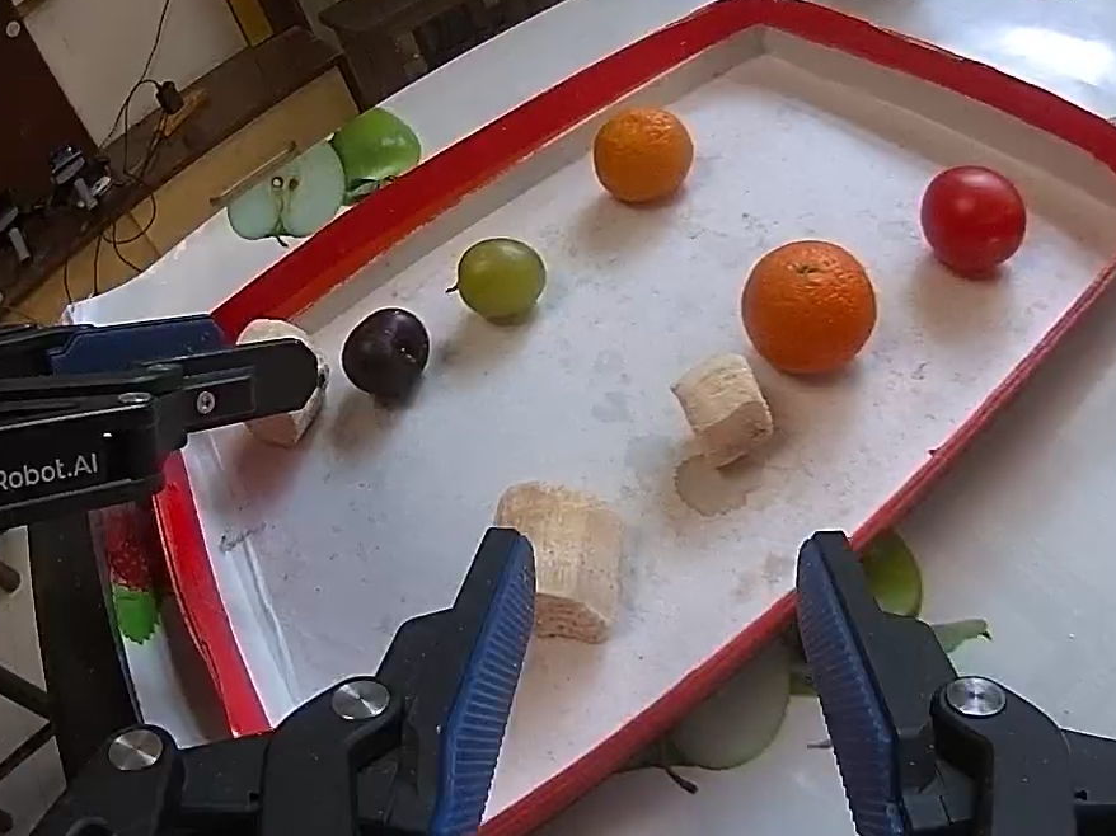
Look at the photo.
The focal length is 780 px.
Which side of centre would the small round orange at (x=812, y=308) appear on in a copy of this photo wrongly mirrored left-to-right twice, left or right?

right

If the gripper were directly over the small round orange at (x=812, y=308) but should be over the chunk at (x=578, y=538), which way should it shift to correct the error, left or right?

left

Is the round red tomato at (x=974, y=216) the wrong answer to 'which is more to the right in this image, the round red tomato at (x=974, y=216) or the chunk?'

no

